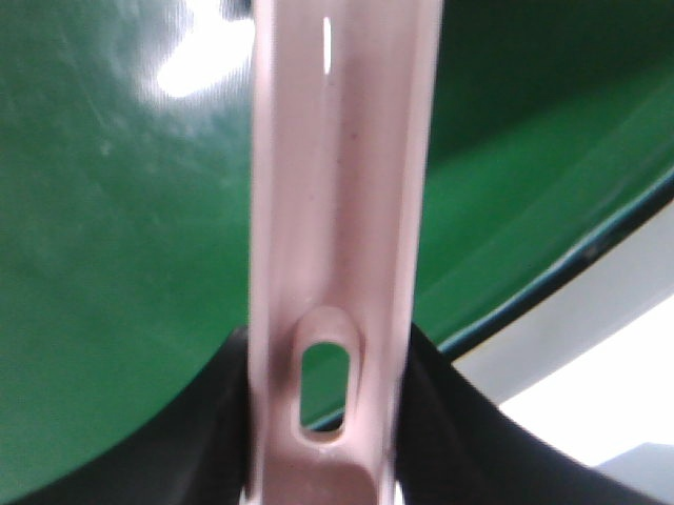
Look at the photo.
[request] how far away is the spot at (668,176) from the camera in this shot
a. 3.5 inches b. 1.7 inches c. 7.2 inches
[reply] c
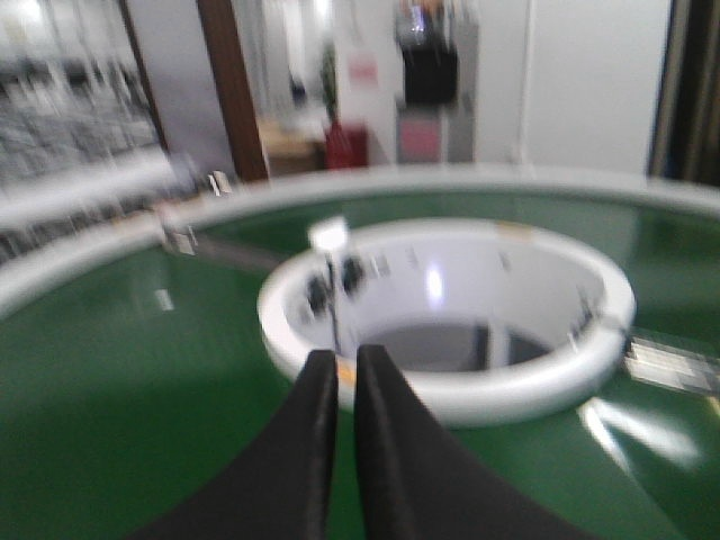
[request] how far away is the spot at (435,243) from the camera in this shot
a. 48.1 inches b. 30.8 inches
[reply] a
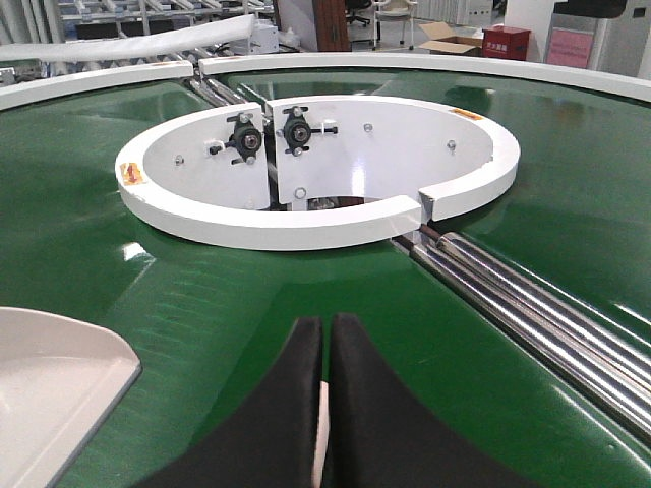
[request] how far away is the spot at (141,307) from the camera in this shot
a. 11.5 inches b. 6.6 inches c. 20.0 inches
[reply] c
